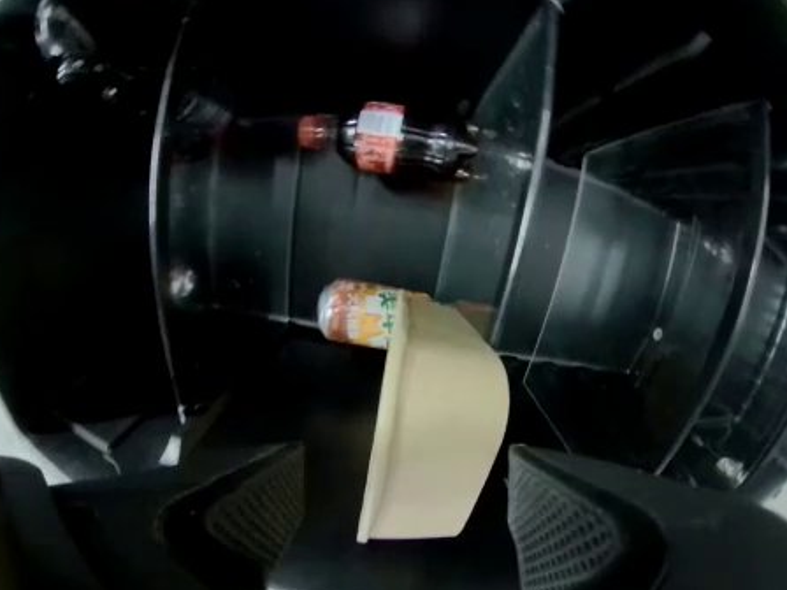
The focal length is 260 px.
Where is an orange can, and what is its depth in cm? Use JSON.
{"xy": [361, 313], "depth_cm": 25.3}
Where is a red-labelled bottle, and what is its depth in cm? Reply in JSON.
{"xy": [387, 137], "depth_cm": 19.9}
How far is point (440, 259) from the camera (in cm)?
34.5
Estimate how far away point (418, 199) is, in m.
0.319
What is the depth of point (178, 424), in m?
0.172
